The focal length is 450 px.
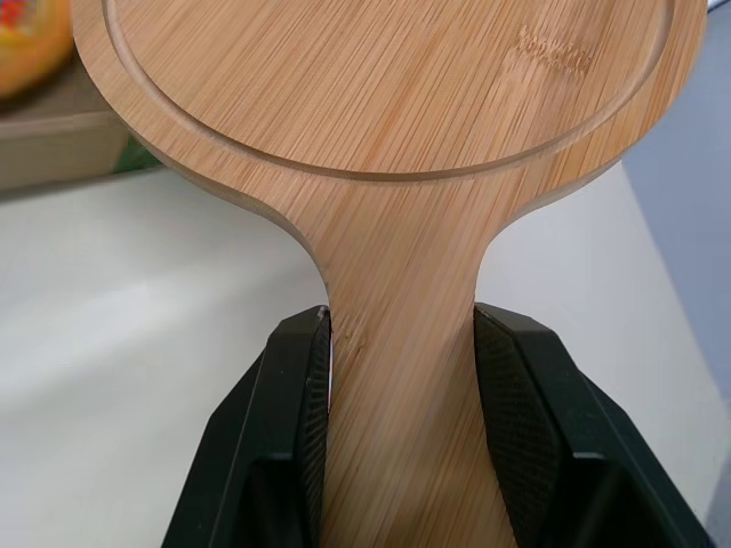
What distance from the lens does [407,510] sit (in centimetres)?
8.1

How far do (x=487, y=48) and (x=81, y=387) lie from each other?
0.181 m

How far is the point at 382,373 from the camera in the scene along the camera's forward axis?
0.295 feet

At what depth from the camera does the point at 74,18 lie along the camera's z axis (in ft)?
0.422

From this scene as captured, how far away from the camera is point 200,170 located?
109 mm

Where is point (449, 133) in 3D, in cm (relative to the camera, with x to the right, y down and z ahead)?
(2.1, -3.7, 11.1)

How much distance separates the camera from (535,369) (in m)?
0.068

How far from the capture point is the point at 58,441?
159 mm

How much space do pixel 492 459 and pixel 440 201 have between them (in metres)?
0.057

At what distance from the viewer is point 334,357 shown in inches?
3.60

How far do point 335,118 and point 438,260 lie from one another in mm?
46

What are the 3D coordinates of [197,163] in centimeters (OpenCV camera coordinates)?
(-4.2, -2.9, 10.9)

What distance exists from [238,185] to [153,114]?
0.106ft

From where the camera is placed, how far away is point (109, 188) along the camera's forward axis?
0.617ft

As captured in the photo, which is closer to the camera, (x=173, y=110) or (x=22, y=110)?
(x=173, y=110)

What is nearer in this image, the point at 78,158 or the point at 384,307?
the point at 384,307

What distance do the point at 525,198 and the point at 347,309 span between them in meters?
0.051

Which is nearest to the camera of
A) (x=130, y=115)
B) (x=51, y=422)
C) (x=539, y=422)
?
(x=539, y=422)

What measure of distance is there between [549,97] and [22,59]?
7.31 inches

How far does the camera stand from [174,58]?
121mm

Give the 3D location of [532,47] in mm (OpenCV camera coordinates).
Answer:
(47, -65, 123)

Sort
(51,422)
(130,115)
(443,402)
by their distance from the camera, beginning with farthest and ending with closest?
1. (51,422)
2. (130,115)
3. (443,402)

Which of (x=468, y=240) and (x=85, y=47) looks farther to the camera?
(x=85, y=47)
